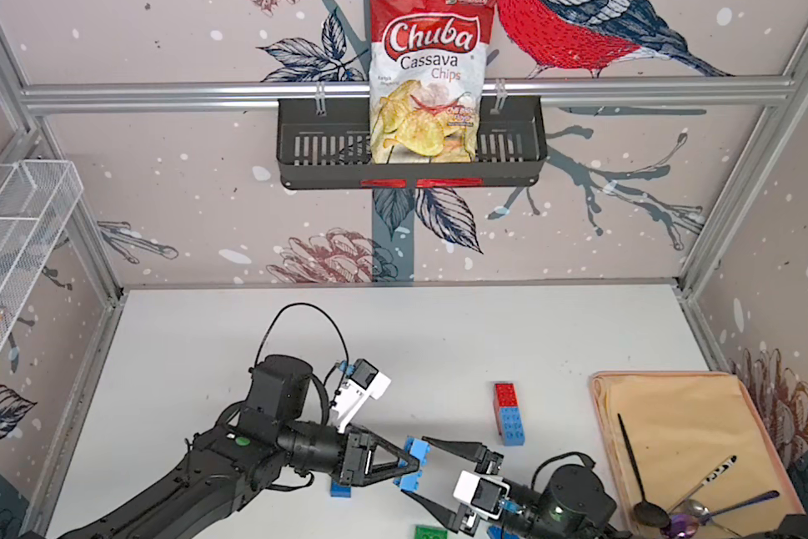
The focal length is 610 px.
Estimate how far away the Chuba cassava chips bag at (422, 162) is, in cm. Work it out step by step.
Edges: (370, 160), (474, 163)
Real size ~ 15.4 cm
Size in pixels = sqrt((474 - 370)**2 + (163 - 160)**2) = 104 px
Depth = focal length * real size / size in pixels = 610 * 15.4 / 104 = 90.3 cm
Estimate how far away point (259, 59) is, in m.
0.937
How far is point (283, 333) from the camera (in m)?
0.662
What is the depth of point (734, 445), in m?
0.989
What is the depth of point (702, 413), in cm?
102.6
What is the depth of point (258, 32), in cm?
90.6
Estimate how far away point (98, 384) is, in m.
1.087
